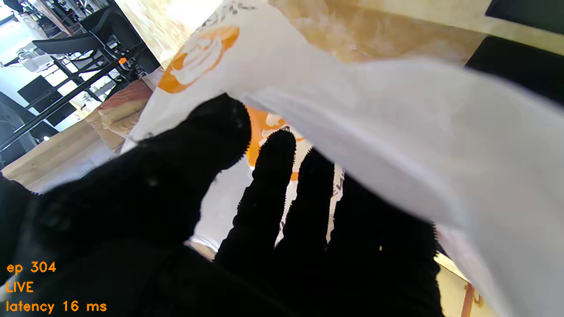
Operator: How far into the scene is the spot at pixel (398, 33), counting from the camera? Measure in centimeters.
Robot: 17.1 cm.
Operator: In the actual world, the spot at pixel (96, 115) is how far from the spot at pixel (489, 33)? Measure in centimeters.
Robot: 109.1 cm.
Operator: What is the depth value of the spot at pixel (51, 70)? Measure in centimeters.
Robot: 279.5 cm.
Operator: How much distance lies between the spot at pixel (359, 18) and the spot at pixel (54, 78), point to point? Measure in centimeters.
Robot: 383.7 cm.
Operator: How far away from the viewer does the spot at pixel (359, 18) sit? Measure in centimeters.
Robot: 18.3 cm.
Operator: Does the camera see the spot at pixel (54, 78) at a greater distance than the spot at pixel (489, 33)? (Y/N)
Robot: Y.
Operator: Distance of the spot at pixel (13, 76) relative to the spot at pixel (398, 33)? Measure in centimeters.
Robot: 453.1 cm.
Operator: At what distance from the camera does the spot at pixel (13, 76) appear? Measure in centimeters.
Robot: 295.5 cm.
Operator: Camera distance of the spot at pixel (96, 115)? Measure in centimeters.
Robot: 87.7 cm.
